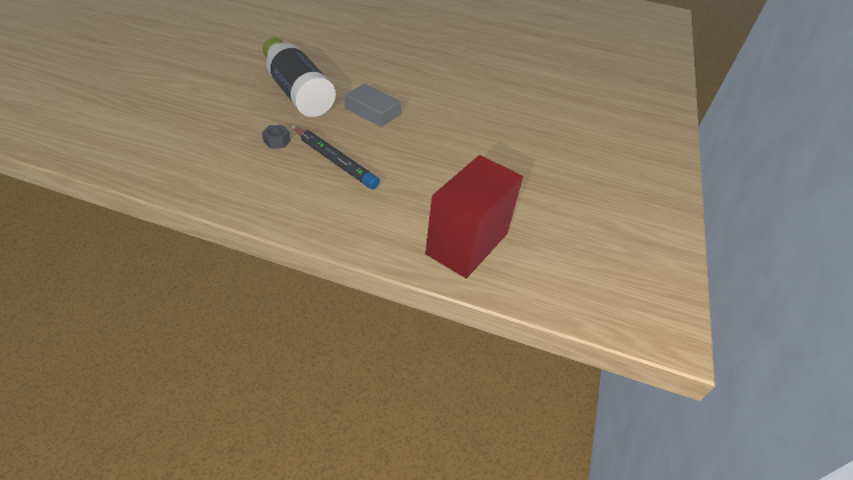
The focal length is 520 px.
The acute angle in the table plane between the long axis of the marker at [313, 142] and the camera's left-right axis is 42 degrees.
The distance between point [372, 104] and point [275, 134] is 118 mm.
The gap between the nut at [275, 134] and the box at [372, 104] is 88 mm.
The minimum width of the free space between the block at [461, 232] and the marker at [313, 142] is 93 mm.
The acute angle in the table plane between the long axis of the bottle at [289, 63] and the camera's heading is 37 degrees.
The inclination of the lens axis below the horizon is 46 degrees.
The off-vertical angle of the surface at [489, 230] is 0 degrees.
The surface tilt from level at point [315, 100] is 90 degrees.
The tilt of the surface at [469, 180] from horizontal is 0 degrees.
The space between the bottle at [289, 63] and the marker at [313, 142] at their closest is 23 mm.
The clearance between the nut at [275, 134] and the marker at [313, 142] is 9 mm.
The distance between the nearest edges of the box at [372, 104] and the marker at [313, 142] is 71 mm.
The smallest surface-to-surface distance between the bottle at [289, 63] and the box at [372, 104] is 12 mm.
